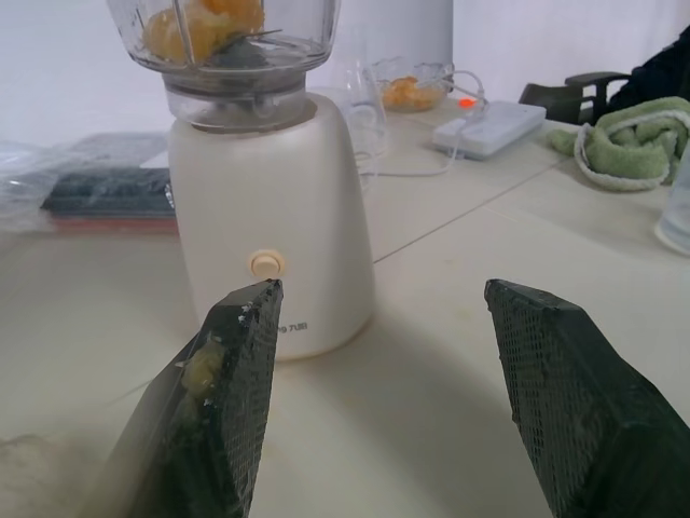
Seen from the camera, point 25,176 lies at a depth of 0.44 m.
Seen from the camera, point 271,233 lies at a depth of 0.25 m.
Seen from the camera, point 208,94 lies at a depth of 0.22 m.
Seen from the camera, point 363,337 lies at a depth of 0.30 m.
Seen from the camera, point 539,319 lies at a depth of 0.08 m.
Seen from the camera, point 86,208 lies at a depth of 0.46 m.
